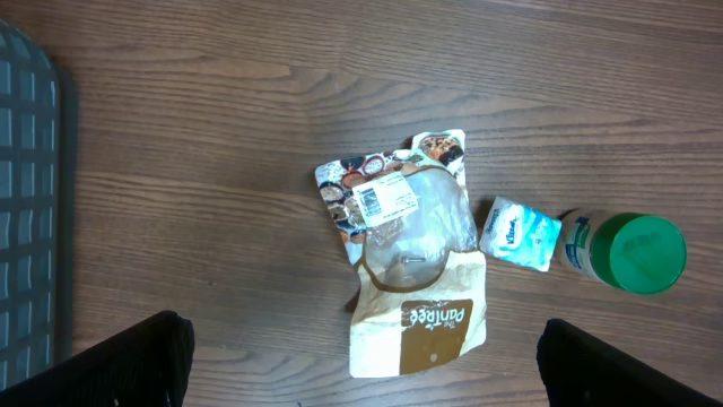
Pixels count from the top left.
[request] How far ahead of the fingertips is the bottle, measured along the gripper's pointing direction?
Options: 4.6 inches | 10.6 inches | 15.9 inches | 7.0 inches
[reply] 7.0 inches
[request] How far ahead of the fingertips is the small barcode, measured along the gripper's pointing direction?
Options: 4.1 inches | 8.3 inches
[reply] 8.3 inches
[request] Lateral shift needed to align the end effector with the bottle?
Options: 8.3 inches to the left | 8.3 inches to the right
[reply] 8.3 inches to the right
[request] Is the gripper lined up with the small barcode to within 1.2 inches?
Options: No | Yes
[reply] No
